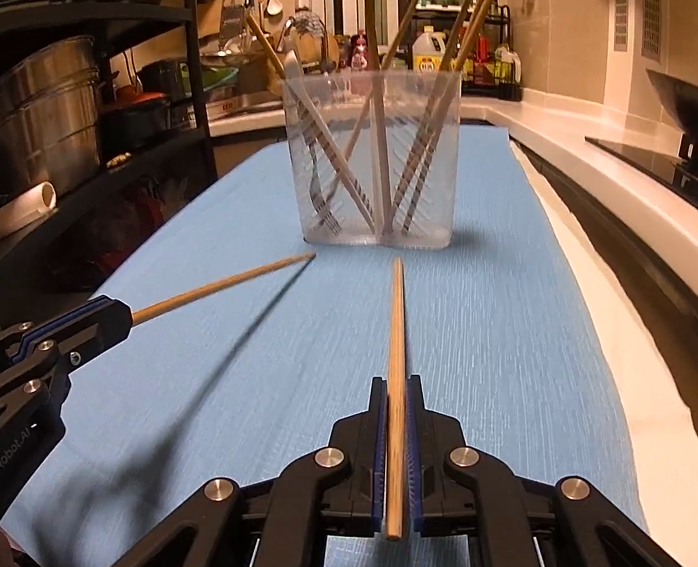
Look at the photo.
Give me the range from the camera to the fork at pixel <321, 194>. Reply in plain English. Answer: From the viewpoint of this photo, the fork at pixel <321, 194> is 12 inches away.
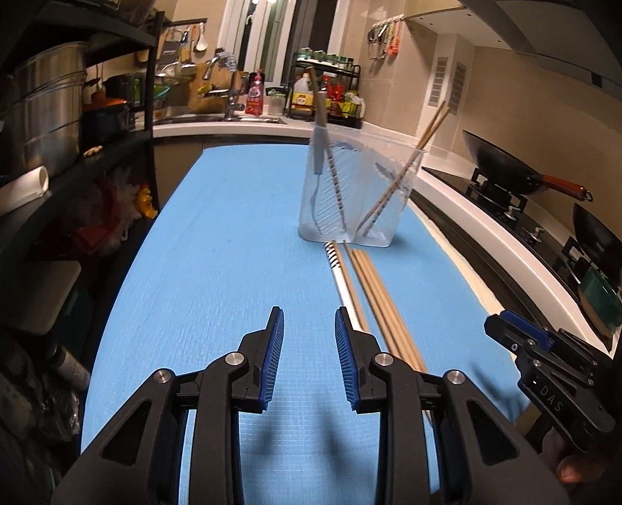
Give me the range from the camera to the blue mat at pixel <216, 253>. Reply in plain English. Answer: From the viewpoint of this photo, the blue mat at pixel <216, 253> is 11 inches away.
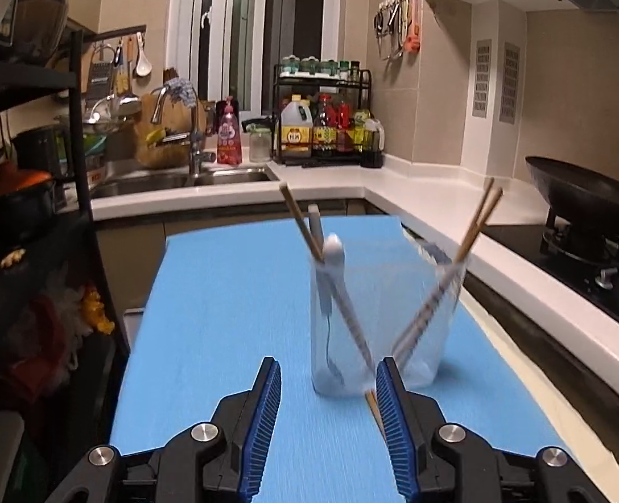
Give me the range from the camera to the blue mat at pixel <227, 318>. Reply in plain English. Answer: From the viewpoint of this photo, the blue mat at pixel <227, 318> is 19 inches away.
